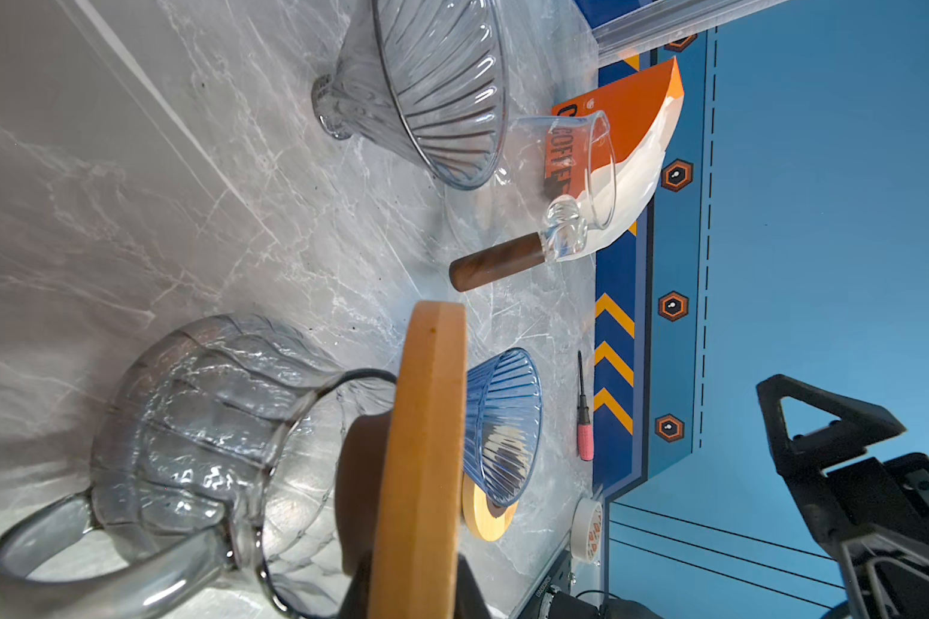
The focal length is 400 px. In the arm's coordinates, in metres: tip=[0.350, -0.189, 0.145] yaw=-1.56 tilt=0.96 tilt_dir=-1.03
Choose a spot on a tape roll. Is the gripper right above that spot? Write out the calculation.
Tape roll: pixel (488, 521)
Spot straight below the gripper: (173, 463)
Gap right in the picture: about 0.244 m
Gap up in the picture: about -0.102 m
Picture right, in the arm's axes = (cos(yaw), sin(yaw)) = (cos(-1.56), sin(-1.56)) = (0.011, -1.000)
Picture up, in the arm's axes = (-sin(yaw), cos(yaw)) = (1.000, 0.011)
Move = gap right * picture right + gap up * picture up = 0.244 * (0.011, -1.000) + (-0.102) * (1.000, 0.011) = (-0.099, -0.245) m
Target = tip + move = (0.350, -0.189) + (-0.099, -0.245) = (0.251, -0.434) m
Distance to move = sqrt((-0.099)^2 + (-0.245)^2) = 0.264 m
Lined up (within 0.02 m)? 0.264 >= 0.02, so no
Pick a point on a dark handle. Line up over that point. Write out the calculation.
Dark handle: pixel (512, 256)
Spot straight below the gripper: (173, 463)
Gap right in the picture: about 0.182 m
Gap up in the picture: about 0.102 m
Picture right, in the arm's axes = (cos(yaw), sin(yaw)) = (cos(-1.56), sin(-1.56)) = (0.011, -1.000)
Picture up, in the arm's axes = (-sin(yaw), cos(yaw)) = (1.000, 0.011)
Move = gap right * picture right + gap up * picture up = 0.182 * (0.011, -1.000) + 0.102 * (1.000, 0.011) = (0.104, -0.181) m
Target = tip + move = (0.350, -0.189) + (0.104, -0.181) = (0.454, -0.370) m
Distance to move = sqrt(0.104^2 + (-0.181)^2) = 0.209 m
Lined up to begin with (within 0.02 m)? 0.209 >= 0.02, so no
